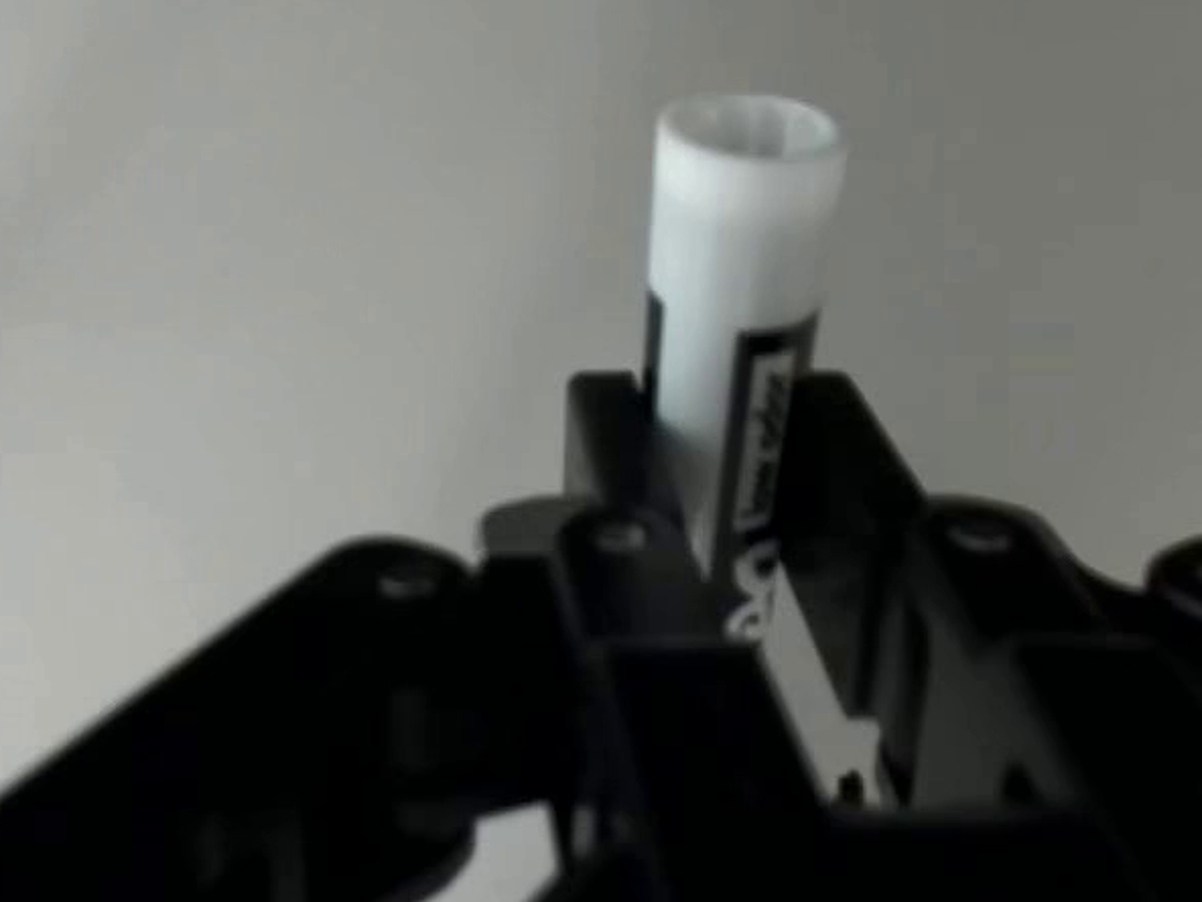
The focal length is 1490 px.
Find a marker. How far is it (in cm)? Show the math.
Location: (754, 151)
Opposite edges: (647, 359), (803, 371)
Span in pixels = √((803 - 647)² + (371 - 359)²) = 156 px
Physical span ≈ 1.6 cm
Depth = focal length · physical span / span in pixels = 1490 · 1.6 / 156 = 15.3 cm
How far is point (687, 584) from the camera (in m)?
0.120
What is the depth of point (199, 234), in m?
0.284
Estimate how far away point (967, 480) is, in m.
0.260
